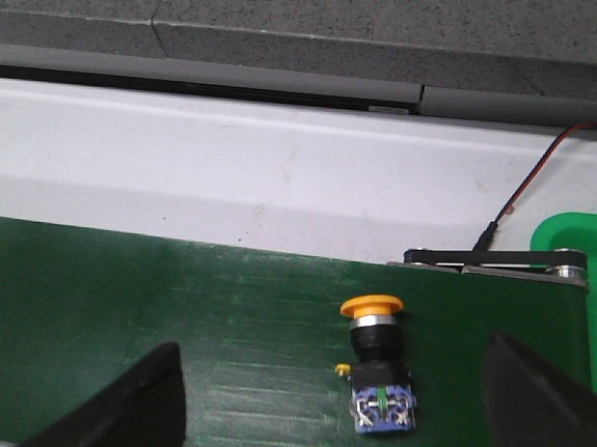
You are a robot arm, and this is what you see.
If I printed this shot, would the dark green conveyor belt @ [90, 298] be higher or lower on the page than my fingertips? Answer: Higher.
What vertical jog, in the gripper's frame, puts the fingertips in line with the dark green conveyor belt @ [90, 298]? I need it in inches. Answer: Down: 3.3 inches.
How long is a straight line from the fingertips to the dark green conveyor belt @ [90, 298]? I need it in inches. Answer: About 10.7 inches.
